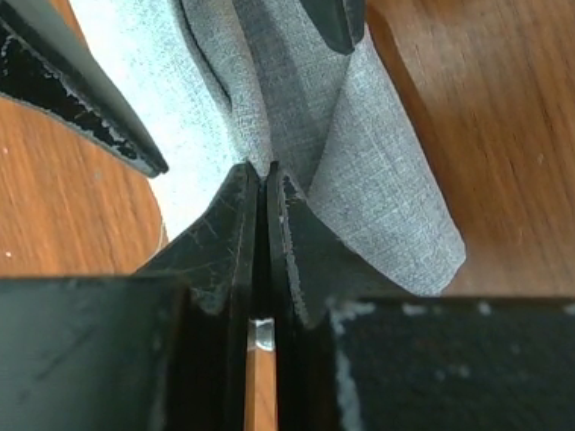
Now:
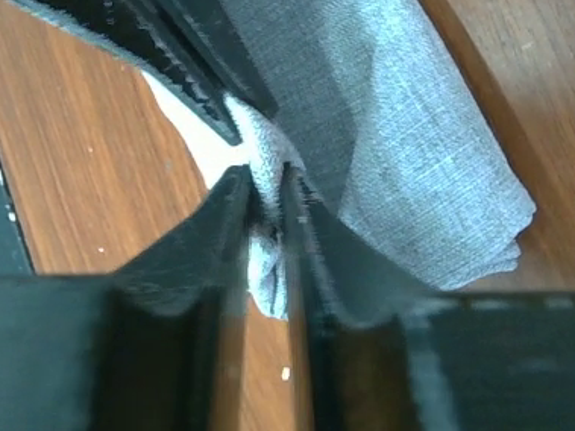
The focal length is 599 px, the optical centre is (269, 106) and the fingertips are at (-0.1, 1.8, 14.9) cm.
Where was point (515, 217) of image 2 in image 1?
[456, 256]
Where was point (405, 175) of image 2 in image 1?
[366, 216]
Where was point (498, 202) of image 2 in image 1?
[444, 243]
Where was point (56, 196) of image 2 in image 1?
out of view
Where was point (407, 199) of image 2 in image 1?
[366, 238]
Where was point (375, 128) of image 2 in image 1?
[338, 171]
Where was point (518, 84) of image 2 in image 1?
[458, 138]
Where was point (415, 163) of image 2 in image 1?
[376, 206]
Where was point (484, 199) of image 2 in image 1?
[434, 240]
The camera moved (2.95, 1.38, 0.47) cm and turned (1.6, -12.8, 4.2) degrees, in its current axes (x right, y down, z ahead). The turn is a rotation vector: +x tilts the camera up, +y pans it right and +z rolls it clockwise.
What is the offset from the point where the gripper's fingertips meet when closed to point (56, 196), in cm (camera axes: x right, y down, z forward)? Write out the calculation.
Same point in image 1: out of view, so can't triangulate
Estimated depth ≈ 30.3 cm
Right of the camera = (x − centre x) × depth / focal length = (56 − 269) × 30.3 / 599 = -10.8 cm
Down from the camera = (y − centre y) × depth / focal length = (196 − 106) × 30.3 / 599 = 4.6 cm
From the fingertips = (right, down, depth) − fingertips = (-10.8, 4.6, 30.3) − (-0.1, 1.8, 14.9) = (-10.7, 2.8, 15.4) cm
Between the fingers? no
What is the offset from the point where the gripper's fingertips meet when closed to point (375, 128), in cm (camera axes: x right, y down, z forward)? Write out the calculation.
Same point in image 1: (338, 171)
Lens distortion: small
Corrected for the turn = (338, 171) rotated by (-1.6, 12.8, -4.2) degrees = (486, 181)
Shift in x = 486 − 375 = 111 px
Pixels from centre = 486 − 269 = 217 px
Depth = (focal length × move right − pixels from centre × move ahead) / shift = (599 × 2.95 − 217 × 0.47) / 111 = (1767.05 − 101.99) / 111 = 1665.06 / 111 = 15.0 cm
Right of the camera = (x − centre x) × depth / focal length = (375 − 269) × 15.0 / 599 = 2.7 cm
Down from the camera = (y − centre y) × depth / focal length = (128 − 106) × 15.0 / 599 = 0.6 cm
From the fingertips = (right, down, depth) − fingertips = (2.7, 0.6, 15.0) − (-0.1, 1.8, 14.9) = (2.8, -1.2, 0.1) cm
Between the fingers? maybe
